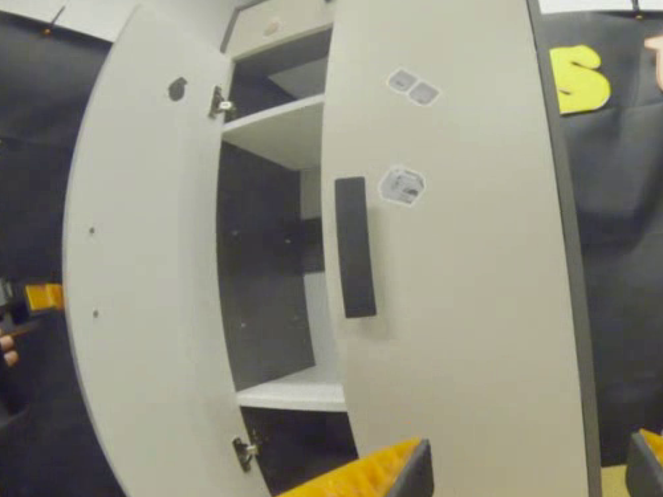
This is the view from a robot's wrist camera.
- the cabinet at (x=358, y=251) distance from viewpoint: 17.5 in
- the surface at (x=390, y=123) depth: 18.3 in
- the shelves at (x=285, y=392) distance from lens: 24.4 in
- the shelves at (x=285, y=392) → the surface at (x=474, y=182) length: 17.4 in
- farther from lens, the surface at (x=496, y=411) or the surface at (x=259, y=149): the surface at (x=259, y=149)
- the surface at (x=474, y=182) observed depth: 17.0 in
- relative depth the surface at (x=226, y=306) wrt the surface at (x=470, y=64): 7.9 in
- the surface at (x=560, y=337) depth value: 15.3 in
